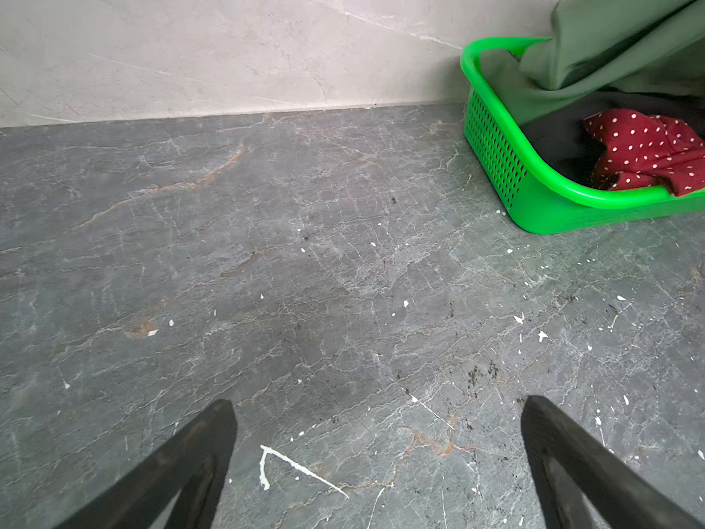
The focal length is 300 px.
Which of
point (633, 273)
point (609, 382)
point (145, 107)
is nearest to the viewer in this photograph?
point (609, 382)

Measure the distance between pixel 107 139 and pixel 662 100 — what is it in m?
0.624

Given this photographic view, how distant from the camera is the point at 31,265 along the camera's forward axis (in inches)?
11.27

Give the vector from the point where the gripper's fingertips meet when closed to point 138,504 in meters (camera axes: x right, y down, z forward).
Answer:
(-0.052, -0.001, -0.030)

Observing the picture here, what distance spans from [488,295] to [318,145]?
26.6 cm

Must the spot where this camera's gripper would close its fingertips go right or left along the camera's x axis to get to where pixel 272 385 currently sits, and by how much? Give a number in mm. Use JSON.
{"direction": "left", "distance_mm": 70}

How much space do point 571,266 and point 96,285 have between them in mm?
464

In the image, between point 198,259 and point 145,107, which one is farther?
point 145,107

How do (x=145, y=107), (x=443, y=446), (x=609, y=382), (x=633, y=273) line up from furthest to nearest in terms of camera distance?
1. (x=145, y=107)
2. (x=633, y=273)
3. (x=609, y=382)
4. (x=443, y=446)

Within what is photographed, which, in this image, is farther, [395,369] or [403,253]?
[403,253]

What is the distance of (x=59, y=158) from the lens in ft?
1.142

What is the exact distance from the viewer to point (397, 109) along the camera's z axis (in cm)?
42.7

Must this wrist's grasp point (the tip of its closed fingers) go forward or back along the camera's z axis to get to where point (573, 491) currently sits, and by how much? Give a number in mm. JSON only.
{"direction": "back", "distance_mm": 26}

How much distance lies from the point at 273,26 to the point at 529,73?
29.8 centimetres

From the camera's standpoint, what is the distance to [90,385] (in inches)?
9.46

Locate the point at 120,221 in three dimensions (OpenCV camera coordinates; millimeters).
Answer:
(-226, -41, 313)

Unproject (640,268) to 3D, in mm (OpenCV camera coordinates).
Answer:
(329, 5, 308)

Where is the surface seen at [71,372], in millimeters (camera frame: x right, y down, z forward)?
(-207, 74, 244)

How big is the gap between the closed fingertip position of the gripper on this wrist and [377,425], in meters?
0.150

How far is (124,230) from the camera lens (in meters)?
0.307

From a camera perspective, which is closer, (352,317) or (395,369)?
(395,369)

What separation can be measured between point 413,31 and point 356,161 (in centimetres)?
19.4

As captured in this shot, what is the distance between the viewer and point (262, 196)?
336mm

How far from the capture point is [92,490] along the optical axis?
0.211m

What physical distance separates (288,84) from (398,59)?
0.160 metres

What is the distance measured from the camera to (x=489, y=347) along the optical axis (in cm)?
26.0

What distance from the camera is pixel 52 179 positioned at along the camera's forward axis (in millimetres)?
334
